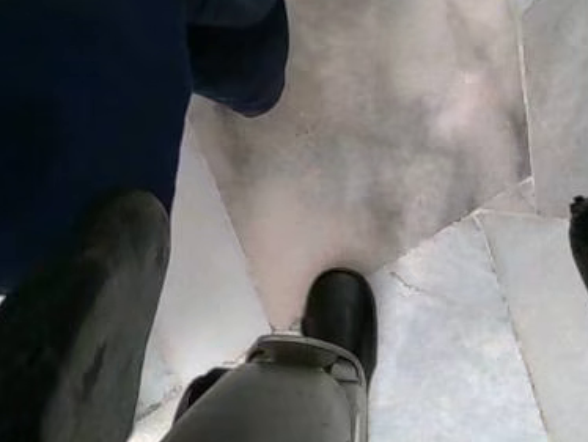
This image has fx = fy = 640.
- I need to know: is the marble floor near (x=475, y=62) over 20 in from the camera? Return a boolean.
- True
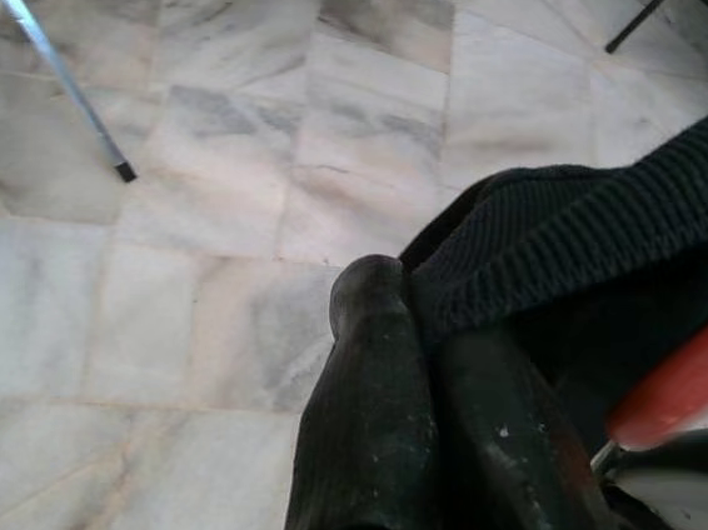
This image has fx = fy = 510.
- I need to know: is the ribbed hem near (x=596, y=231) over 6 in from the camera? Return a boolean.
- False
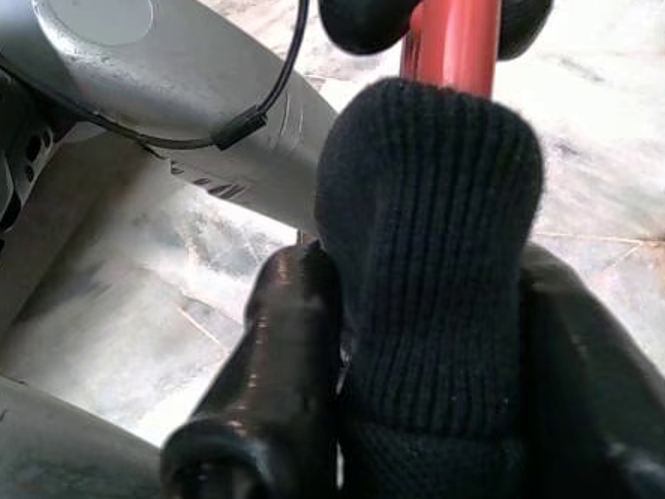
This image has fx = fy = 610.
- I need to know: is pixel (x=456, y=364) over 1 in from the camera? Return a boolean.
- True
